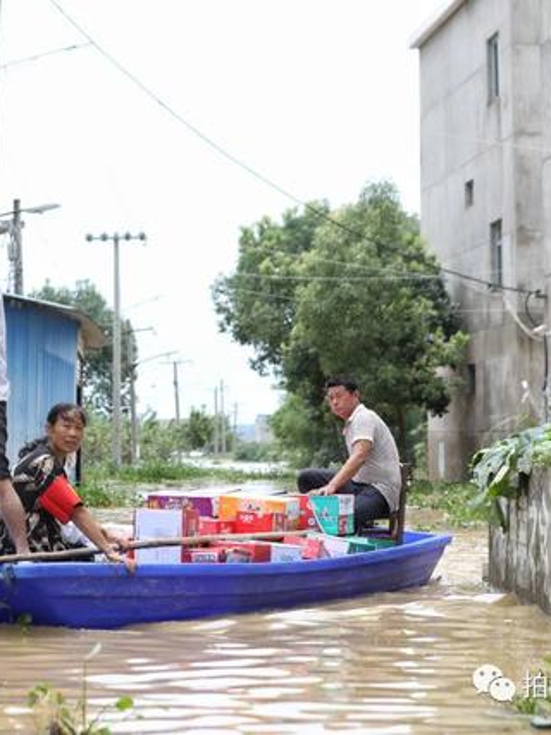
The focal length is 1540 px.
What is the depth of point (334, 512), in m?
10.45
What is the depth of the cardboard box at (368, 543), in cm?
1052.3
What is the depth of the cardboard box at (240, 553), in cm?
949.2
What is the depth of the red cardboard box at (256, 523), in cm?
986.7
